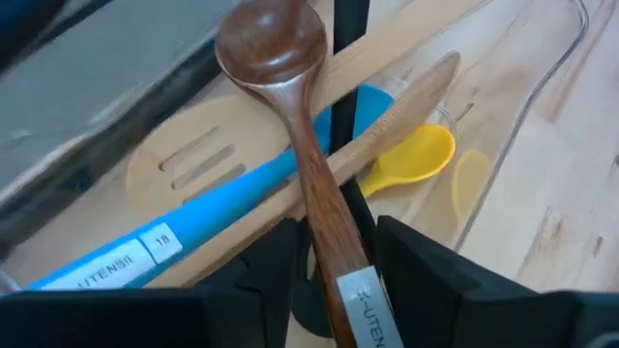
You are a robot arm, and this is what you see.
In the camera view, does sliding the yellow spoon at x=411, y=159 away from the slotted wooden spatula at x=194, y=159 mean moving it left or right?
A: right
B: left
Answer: A: right
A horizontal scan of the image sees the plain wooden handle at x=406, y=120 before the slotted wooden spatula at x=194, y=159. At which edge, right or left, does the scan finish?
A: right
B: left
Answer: B: left
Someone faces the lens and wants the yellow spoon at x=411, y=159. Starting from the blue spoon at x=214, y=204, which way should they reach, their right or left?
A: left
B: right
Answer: A: left
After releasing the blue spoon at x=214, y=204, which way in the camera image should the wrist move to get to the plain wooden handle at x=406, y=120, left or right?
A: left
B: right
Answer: B: right
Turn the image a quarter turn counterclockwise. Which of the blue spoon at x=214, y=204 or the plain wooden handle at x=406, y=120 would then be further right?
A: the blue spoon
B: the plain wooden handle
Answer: A: the blue spoon
